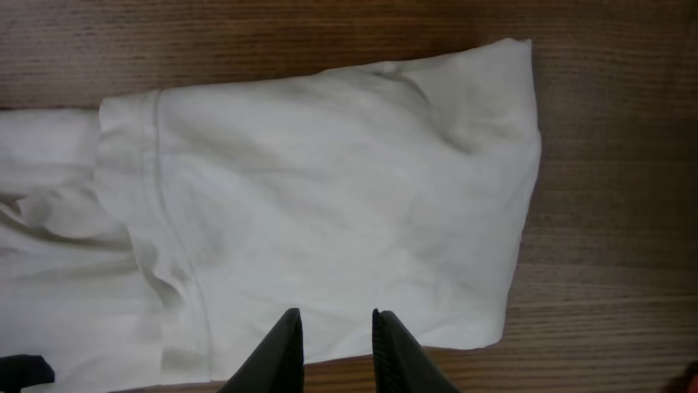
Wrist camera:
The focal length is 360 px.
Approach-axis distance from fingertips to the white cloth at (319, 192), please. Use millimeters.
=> 102
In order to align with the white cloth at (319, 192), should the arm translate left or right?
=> left
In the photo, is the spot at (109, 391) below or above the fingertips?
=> below
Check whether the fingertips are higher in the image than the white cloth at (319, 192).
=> no
